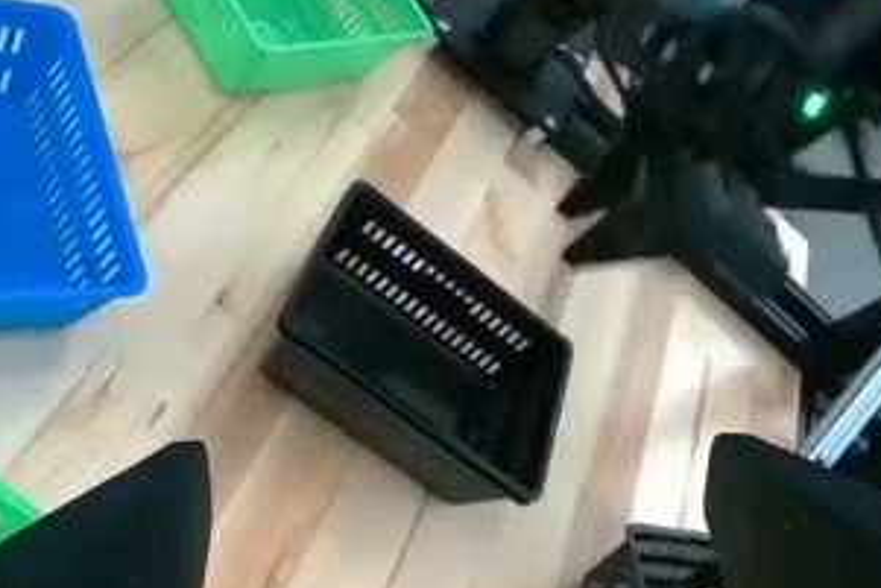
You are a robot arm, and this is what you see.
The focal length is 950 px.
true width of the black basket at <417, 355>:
16.4 cm
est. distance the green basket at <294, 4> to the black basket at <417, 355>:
27.1 cm
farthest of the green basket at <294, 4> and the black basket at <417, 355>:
the green basket
